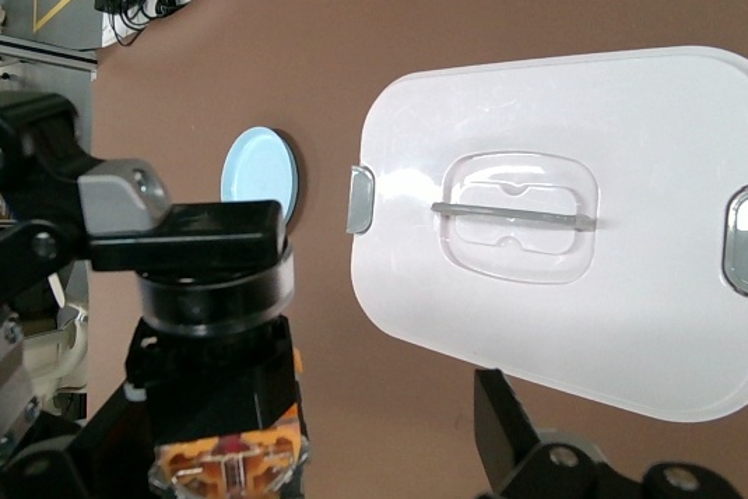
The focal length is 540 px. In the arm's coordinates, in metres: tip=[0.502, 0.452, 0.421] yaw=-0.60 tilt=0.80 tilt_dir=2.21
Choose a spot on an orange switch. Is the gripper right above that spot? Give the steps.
Orange switch: at (229, 471)
Where the gripper would land: (317, 380)
Gap right in the image: about -0.013 m
Gap up in the image: about -0.023 m
Image right, in the arm's axes = (cos(yaw), sin(yaw)) = (cos(-0.60), sin(-0.60)) = (0.825, -0.565)
Image up, in the arm's axes = (-sin(yaw), cos(yaw)) = (0.565, 0.825)
Move = gap right * image right + gap up * image up = -0.013 * (0.825, -0.565) + (-0.023) * (0.565, 0.825) = (-0.024, -0.012) m
Target = tip + move = (0.502, 0.452) + (-0.024, -0.012) = (0.478, 0.440) m
Length of the move = sqrt((-0.024)^2 + (-0.012)^2) = 0.027 m
Lined up (within 0.02 m)? 0.027 >= 0.02, so no
